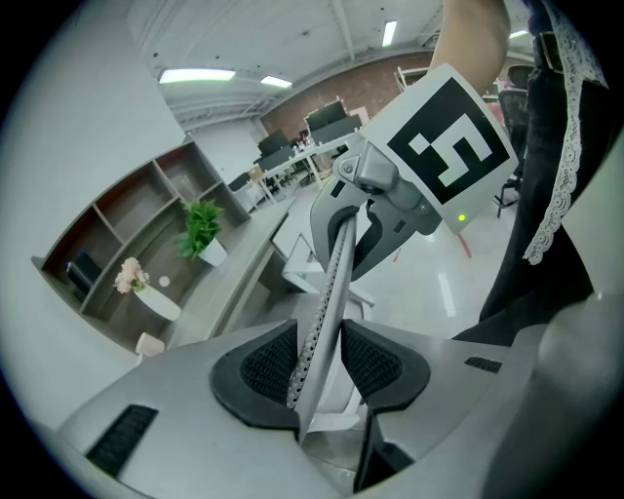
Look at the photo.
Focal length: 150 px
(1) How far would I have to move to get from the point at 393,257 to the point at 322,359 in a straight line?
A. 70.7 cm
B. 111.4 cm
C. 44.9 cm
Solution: B
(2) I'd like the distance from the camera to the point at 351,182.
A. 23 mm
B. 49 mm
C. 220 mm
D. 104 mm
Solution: D
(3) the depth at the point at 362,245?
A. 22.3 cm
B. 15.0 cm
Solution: B
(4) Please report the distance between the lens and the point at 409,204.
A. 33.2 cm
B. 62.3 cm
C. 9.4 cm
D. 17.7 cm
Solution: C
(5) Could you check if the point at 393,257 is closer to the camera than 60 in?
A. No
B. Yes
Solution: B
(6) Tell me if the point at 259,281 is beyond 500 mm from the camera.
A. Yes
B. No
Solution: A
